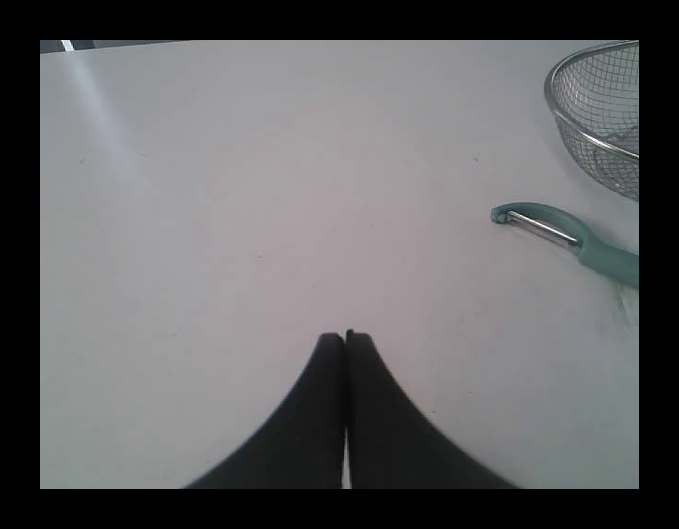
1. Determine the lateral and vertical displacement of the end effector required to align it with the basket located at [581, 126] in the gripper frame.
16.2 centimeters to the right; 3.6 centimeters up
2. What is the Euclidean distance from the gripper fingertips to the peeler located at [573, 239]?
about 25.6 centimeters
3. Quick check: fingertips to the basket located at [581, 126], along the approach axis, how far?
about 22.0 centimeters
